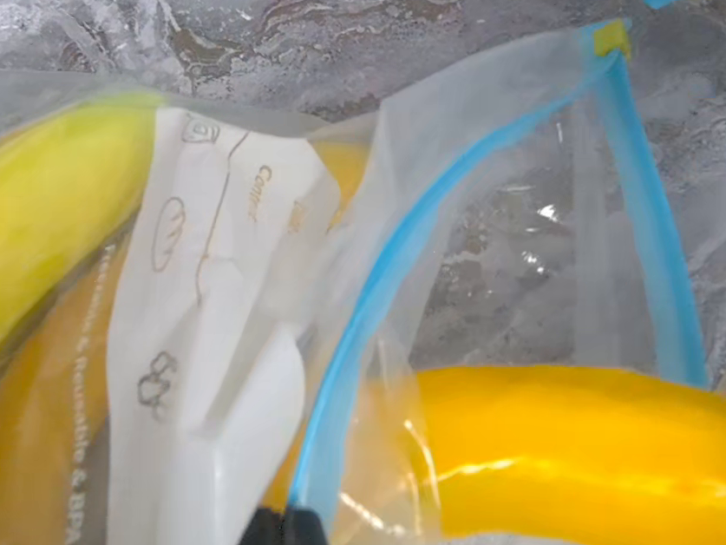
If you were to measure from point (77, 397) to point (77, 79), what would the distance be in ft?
0.464

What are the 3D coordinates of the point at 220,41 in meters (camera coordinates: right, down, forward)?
(-0.061, -0.093, 0.235)

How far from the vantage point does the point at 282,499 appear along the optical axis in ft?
0.328

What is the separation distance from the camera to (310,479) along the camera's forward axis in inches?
3.92

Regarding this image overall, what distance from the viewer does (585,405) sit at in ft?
0.404

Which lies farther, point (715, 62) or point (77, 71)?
point (715, 62)

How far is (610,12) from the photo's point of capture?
257mm

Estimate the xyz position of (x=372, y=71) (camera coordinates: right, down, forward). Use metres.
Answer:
(0.002, -0.079, 0.239)

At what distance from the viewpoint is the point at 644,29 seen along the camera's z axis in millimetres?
257

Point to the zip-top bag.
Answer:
(376, 227)

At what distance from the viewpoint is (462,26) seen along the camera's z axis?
24.8 cm

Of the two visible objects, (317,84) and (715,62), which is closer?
(317,84)

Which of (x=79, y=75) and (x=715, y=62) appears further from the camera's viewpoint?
(x=715, y=62)

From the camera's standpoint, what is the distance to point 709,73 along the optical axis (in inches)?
10.05

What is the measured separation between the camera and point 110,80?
22.5 cm
